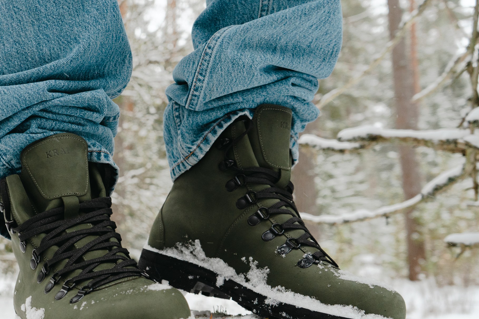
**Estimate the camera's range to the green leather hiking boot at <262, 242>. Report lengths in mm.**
About 530 mm.

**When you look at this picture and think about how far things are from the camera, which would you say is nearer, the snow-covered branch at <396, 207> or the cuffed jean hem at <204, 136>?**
The cuffed jean hem.

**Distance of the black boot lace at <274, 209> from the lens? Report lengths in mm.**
About 539 mm.

